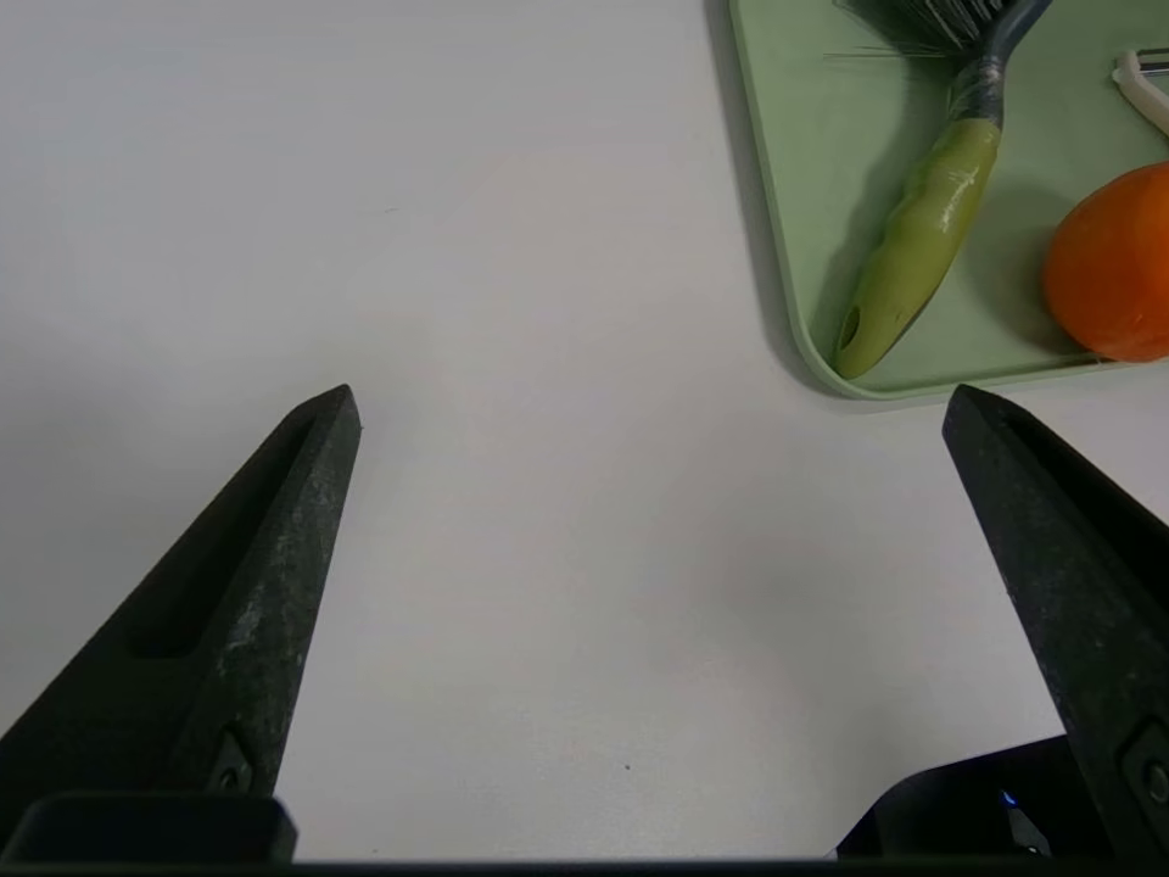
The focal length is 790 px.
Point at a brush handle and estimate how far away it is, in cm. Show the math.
Position in the image: (900, 275)
Edge pixels: (852, 378), (979, 119)
Apparent span = sqrt((979 - 852)^2 + (378 - 119)^2) = 288 px
Real span ≈ 11.7 cm
Depth = focal length * real span / apparent span = 790 * 11.7 / 288 = 32.1 cm
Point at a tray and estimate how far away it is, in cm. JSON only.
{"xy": [846, 113], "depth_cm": 33.0}
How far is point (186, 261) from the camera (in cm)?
27.2
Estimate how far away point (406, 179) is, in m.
0.29
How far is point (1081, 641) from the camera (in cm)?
9.0
